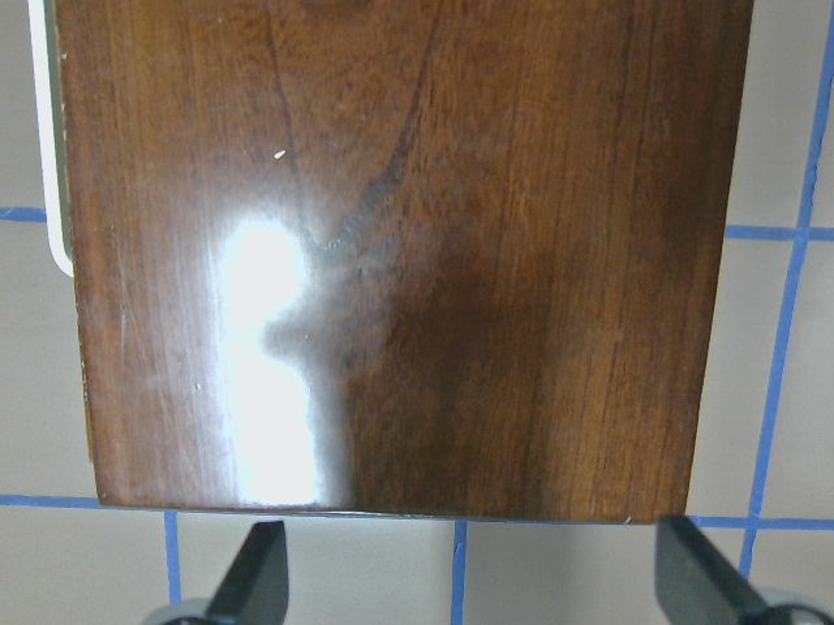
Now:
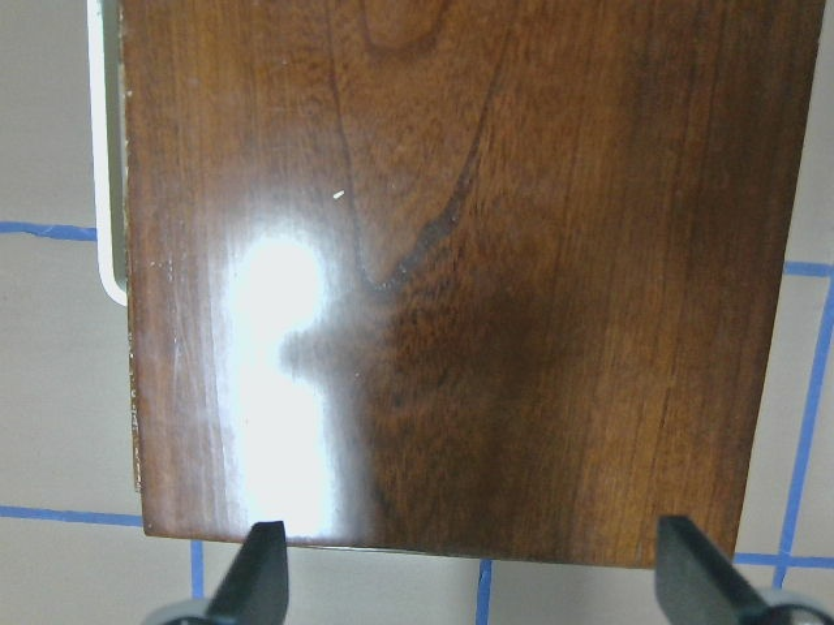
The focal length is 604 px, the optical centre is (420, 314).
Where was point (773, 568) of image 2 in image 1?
[743, 531]
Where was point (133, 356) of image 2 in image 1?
[81, 325]
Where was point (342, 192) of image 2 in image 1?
[283, 151]
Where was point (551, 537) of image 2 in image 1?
[505, 493]
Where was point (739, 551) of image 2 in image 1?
[705, 513]
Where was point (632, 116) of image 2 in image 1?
[571, 68]
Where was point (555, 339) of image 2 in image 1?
[503, 295]
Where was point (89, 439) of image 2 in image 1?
[58, 422]
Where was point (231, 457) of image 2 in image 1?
[183, 424]
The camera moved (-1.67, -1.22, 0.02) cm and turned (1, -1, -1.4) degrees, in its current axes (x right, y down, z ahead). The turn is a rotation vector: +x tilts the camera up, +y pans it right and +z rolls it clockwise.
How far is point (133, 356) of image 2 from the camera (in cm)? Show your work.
Same point in image 1: (81, 325)
Lens distortion: small
With the camera's turn undone = (81, 325) rotated by (-1, 1, 1.4) degrees = (94, 327)
Shift in x = 94 - 133 = -39 px
Pixels from centre = 94 - 420 = -326 px
Depth = (focal length · move right - pixels from centre · move ahead) / shift = (604 · (-1.67) - (-326) · 0.02) / (-39) = (-1008.68 - (-6.52)) / (-39) = -1002.16 / (-39) = 25.7 cm
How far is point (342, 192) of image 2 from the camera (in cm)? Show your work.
Same point in image 1: (283, 151)
Lens distortion: small
With the camera's turn undone = (283, 151) rotated by (-1, 1, 1.4) degrees = (298, 160)
Shift in x = 298 - 342 = -44 px
Pixels from centre = 298 - 420 = -122 px
Depth = (focal length · move right - pixels from centre · move ahead) / shift = (604 · (-1.67) - (-122) · 0.02) / (-44) = (-1008.68 - (-2.44)) / (-44) = -1006.24 / (-44) = 22.9 cm
